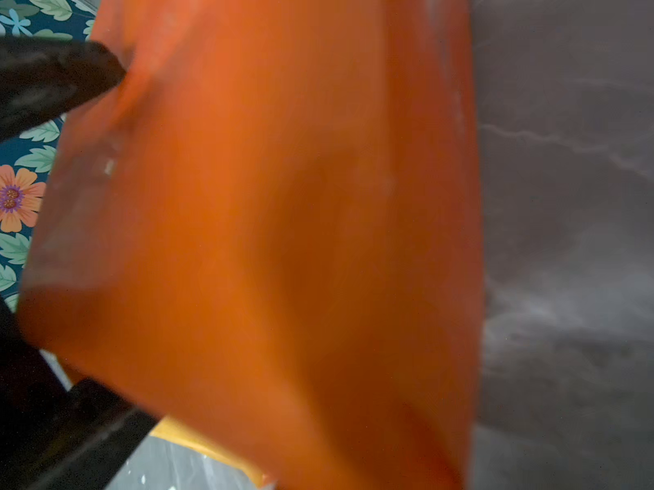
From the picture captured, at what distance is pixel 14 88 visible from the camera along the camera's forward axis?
0.209 ft

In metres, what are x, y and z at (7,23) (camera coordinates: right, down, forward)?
(-0.534, -0.346, 0.442)

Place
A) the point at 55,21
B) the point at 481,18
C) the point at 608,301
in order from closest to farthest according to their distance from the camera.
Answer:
1. the point at 608,301
2. the point at 481,18
3. the point at 55,21

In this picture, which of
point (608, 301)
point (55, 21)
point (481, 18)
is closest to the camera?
point (608, 301)

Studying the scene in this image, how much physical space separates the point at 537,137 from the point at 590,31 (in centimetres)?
2.8

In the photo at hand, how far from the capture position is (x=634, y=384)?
0.057 metres

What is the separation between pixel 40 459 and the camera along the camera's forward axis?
0.061m

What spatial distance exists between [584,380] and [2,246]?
0.725 m

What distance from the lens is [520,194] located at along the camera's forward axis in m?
0.074

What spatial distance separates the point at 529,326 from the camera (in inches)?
2.72

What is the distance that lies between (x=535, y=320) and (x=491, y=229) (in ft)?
0.079

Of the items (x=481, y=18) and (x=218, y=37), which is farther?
(x=481, y=18)

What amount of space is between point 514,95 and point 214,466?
183 millimetres

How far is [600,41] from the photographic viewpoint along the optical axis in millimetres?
69

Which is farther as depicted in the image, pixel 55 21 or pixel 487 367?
pixel 55 21

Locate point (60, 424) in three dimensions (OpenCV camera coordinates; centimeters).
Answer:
(-6.5, 4.1, 6.8)

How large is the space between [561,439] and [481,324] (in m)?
0.027

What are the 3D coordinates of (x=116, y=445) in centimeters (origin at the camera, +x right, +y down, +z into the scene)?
(-5.5, 4.9, 7.3)

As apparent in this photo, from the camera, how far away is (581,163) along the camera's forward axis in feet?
0.222

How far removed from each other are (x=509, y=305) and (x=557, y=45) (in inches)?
2.71

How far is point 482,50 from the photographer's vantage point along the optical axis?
0.086 meters

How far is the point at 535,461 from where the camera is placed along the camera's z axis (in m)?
0.064
